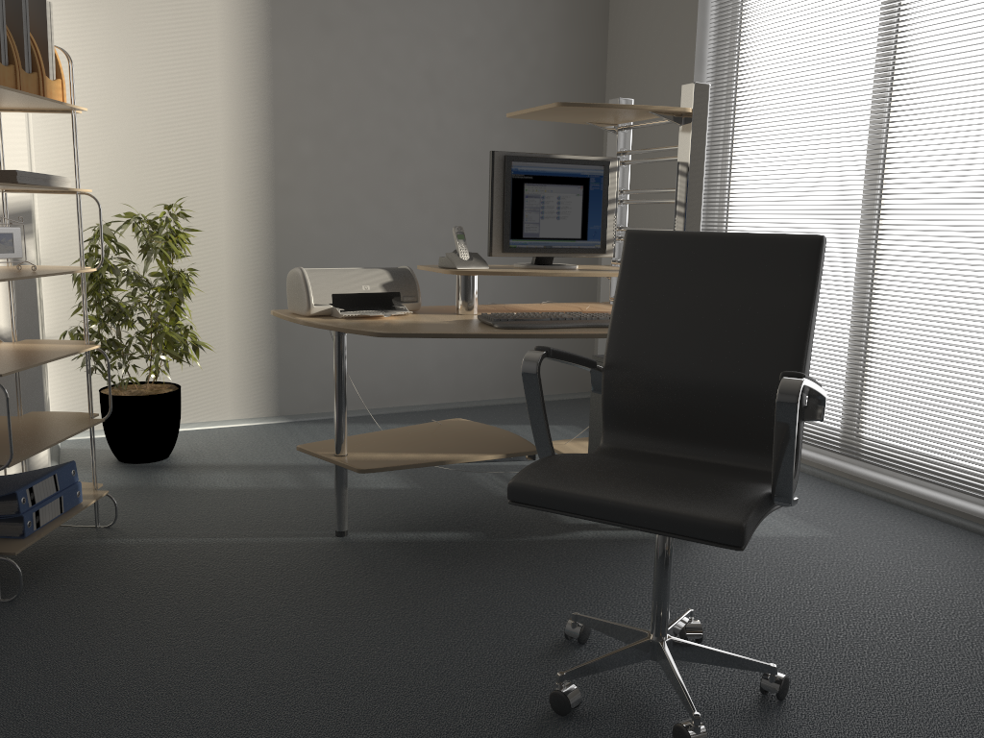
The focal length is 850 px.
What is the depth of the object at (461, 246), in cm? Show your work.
Edge pixels: (438, 263), (488, 263)
True size ≈ 17.8 cm
Size in the image = 488 - 438 = 50 px
Depth = focal length · true size / size in the image = 850 · 17.8 / 50 = 302.6 cm
